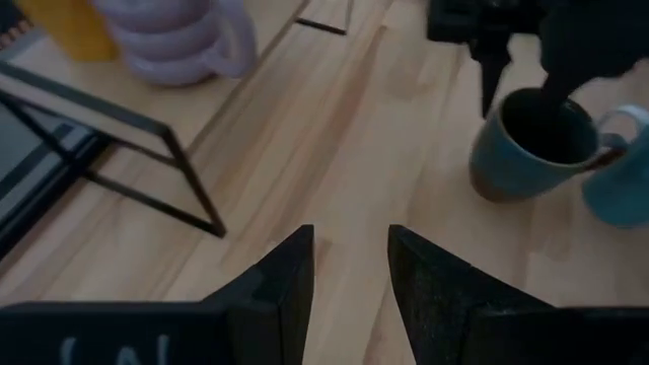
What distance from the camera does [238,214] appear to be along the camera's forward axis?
1.254 feet

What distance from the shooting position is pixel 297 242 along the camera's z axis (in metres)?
0.090

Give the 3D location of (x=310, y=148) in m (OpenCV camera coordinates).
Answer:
(-0.021, -0.049, 0.432)

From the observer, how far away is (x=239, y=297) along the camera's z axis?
0.061m

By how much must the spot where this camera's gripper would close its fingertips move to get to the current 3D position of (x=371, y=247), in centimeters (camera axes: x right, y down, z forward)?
(4.0, 5.0, 25.9)

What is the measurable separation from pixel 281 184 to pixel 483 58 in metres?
0.252

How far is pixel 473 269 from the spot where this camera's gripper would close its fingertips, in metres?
0.043

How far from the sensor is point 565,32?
198 mm

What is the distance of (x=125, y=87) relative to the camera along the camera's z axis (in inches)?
10.87

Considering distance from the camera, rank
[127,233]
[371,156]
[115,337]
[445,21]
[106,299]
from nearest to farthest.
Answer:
[115,337] → [445,21] → [106,299] → [127,233] → [371,156]

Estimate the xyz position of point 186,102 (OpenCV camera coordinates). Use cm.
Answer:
(-11.6, -6.8, 27.0)

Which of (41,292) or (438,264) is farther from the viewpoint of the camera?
(41,292)

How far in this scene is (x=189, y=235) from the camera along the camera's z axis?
36.7 centimetres

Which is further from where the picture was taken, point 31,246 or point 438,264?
point 31,246

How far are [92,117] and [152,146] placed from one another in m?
0.057

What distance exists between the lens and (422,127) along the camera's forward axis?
45.6 centimetres

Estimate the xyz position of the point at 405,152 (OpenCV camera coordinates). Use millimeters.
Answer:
(104, -44, 435)

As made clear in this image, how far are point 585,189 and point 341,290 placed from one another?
33.2cm

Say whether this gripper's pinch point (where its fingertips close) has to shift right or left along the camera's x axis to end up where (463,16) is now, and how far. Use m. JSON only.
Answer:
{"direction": "right", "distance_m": 0.088}

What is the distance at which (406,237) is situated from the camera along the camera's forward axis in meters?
0.093

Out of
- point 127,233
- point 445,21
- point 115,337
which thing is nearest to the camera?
point 115,337

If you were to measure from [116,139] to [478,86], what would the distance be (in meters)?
0.480

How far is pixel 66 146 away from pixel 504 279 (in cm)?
51.9

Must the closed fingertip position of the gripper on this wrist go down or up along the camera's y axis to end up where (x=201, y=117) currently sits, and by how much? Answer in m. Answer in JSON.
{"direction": "up", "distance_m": 0.074}

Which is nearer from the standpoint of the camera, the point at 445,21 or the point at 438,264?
the point at 438,264

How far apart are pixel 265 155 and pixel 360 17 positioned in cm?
32.8

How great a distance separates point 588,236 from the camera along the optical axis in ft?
1.261
